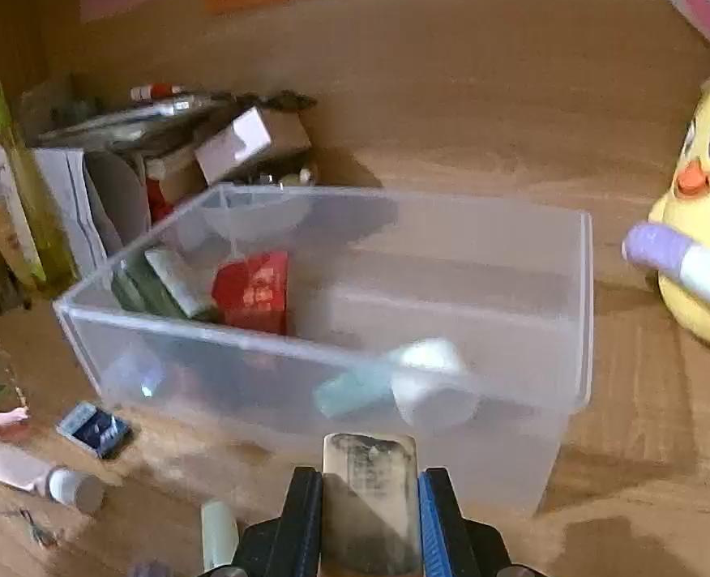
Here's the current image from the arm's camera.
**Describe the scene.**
A gripper holds a worn, pale block-shaped object in front of a clear plastic bin with a few items inside. Small objects lie around the bin, with a cluttered pile behind it on the left and a yellow plush toy on the right.

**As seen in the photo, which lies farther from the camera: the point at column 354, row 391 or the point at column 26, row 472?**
The point at column 26, row 472.

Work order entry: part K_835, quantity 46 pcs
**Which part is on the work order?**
K_835

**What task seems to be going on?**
Putting small items into a bin

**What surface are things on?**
They are on a wooden surface, such as a desk or shelf.

